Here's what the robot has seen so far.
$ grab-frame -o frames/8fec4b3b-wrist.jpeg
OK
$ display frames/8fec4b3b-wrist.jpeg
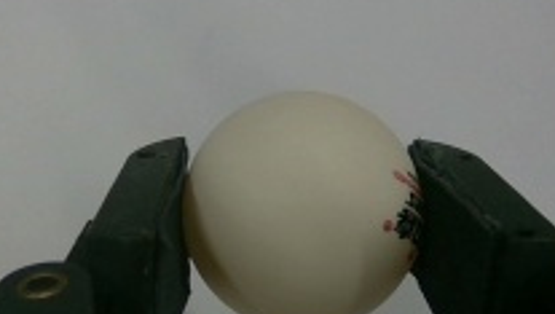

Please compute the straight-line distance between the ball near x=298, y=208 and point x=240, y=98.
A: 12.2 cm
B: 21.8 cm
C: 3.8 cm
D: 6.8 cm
A
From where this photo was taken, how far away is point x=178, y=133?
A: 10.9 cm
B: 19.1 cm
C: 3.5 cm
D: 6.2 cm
B
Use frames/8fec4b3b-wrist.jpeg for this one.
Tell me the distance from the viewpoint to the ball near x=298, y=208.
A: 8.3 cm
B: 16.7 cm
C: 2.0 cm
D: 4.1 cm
A
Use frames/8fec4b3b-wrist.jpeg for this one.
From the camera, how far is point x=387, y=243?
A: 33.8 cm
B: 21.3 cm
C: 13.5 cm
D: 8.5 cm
D
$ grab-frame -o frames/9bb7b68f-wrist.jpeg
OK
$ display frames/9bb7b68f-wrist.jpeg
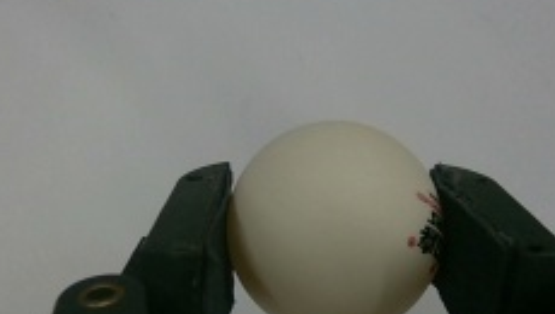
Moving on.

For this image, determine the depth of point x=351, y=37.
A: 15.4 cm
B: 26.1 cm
B
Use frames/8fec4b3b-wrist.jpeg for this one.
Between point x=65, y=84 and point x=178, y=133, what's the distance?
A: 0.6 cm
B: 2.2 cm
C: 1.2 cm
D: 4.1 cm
D
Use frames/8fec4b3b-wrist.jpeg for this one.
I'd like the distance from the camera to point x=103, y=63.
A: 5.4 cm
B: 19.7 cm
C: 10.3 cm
B
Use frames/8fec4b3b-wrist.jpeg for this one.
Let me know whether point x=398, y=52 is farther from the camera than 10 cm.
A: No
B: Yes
B
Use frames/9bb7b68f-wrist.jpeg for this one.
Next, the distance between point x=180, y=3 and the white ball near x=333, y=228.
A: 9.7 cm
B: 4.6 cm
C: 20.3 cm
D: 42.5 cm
C
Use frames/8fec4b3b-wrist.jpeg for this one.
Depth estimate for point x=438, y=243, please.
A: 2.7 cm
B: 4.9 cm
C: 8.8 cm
C
